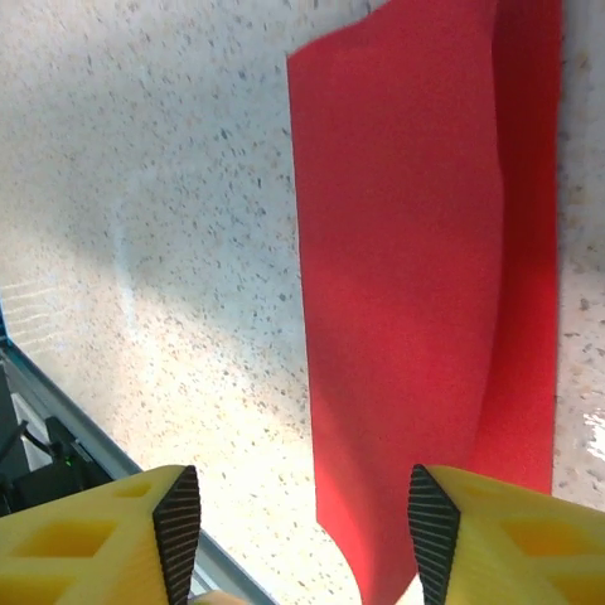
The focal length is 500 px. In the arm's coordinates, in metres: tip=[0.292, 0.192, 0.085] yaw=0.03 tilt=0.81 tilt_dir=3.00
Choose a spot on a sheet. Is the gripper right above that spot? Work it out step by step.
Sheet: at (410, 252)
Spot straight below the gripper: (494, 364)
Gap right in the image ≈ -0.031 m
Gap up in the image ≈ 0.028 m
Image right, in the arm's axes = (cos(yaw), sin(yaw)) = (cos(0.03), sin(0.03)) = (1.000, 0.030)
Image up, in the arm's axes = (-sin(yaw), cos(yaw)) = (-0.030, 1.000)
Move = gap right * image right + gap up * image up = -0.031 * (1.000, 0.030) + 0.028 * (-0.030, 1.000) = (-0.032, 0.027) m
Target = tip + move = (0.292, 0.192) + (-0.032, 0.027) = (0.260, 0.219) m
Length of the move = sqrt((-0.032)^2 + 0.027^2) = 0.042 m
Lined up (within 0.02 m)? 0.042 >= 0.02, so no
